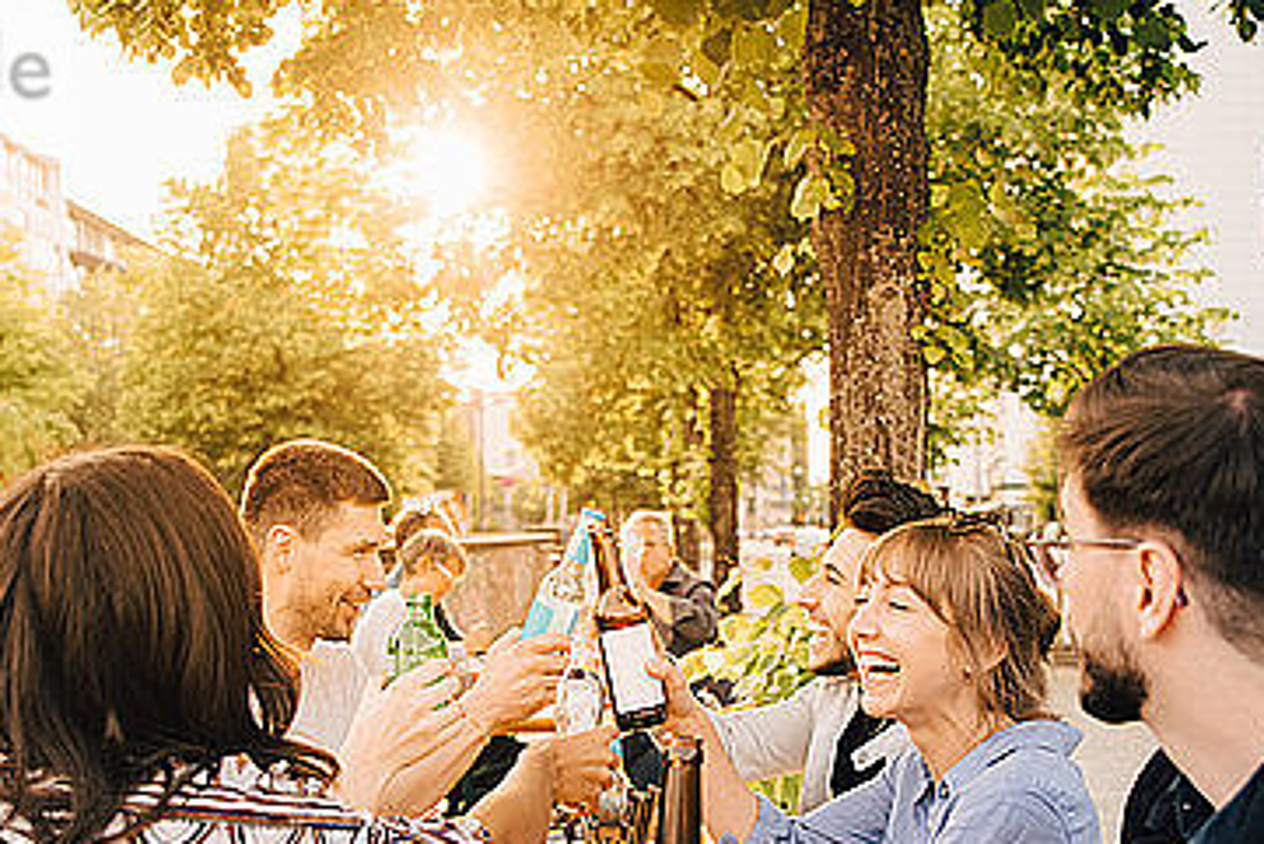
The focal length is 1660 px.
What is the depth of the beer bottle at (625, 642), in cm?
291.6
